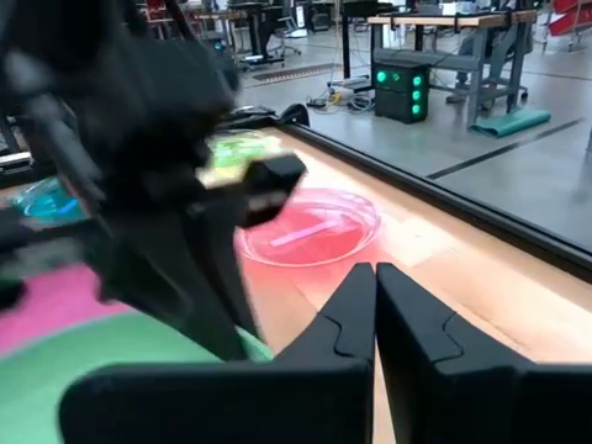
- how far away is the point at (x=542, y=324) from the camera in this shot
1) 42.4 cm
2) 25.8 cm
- 2) 25.8 cm
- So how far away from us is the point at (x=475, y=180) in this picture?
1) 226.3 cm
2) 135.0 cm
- 1) 226.3 cm
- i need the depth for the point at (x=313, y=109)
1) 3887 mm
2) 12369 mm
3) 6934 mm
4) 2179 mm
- 1) 3887 mm
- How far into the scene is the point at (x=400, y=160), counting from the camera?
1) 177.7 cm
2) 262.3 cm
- 2) 262.3 cm
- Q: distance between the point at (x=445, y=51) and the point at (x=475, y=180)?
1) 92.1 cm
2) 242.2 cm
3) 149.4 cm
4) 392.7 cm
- 3) 149.4 cm
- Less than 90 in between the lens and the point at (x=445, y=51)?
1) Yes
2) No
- 2) No
